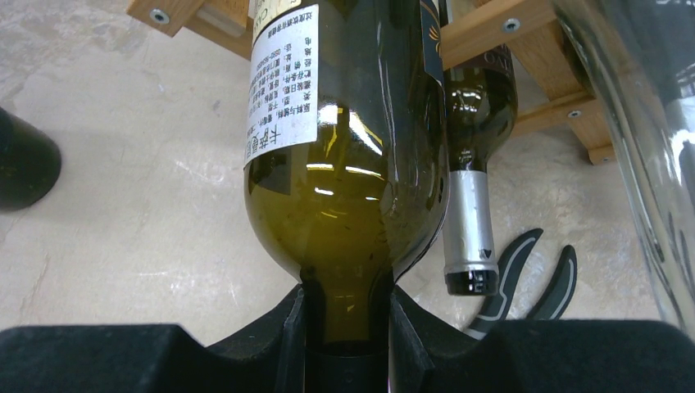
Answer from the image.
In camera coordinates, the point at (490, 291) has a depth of 19.1 centimeters.
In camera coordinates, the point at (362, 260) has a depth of 10.8 centimeters.
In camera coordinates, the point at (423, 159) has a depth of 11.1 centimeters.
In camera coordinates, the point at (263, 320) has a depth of 9.6 centimeters.
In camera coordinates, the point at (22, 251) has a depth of 26.9 centimeters.
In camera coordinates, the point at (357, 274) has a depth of 10.9 centimeters.
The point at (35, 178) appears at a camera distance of 26.7 centimeters.
